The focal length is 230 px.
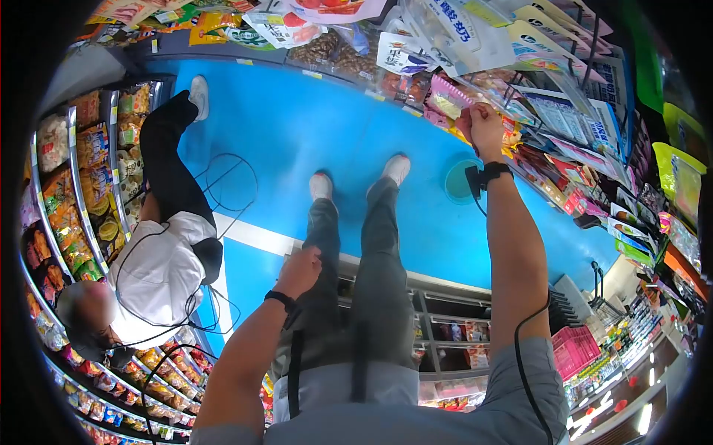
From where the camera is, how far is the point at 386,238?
0.828 meters

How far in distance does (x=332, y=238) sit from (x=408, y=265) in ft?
2.684

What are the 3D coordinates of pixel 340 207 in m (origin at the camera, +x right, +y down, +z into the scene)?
(-0.145, -0.096, 1.219)

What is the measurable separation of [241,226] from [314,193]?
2.536 ft

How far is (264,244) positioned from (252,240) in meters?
0.125

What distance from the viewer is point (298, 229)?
4.066ft

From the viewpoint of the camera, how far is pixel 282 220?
1242mm

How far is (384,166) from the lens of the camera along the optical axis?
109.0cm

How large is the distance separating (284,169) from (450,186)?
2.902 feet

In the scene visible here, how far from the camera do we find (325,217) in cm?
105.7

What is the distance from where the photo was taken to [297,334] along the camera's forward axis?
52.5 cm

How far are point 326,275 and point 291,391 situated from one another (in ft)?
1.541

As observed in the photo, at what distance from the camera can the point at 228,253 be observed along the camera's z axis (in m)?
1.393

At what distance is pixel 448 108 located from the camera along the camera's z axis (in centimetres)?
56.1

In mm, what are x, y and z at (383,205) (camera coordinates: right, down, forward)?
(67, -85, 964)

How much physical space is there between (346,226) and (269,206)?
18.08 inches

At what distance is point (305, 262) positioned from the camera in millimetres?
537

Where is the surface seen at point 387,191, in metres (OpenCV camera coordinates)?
(0.088, -0.154, 1.017)
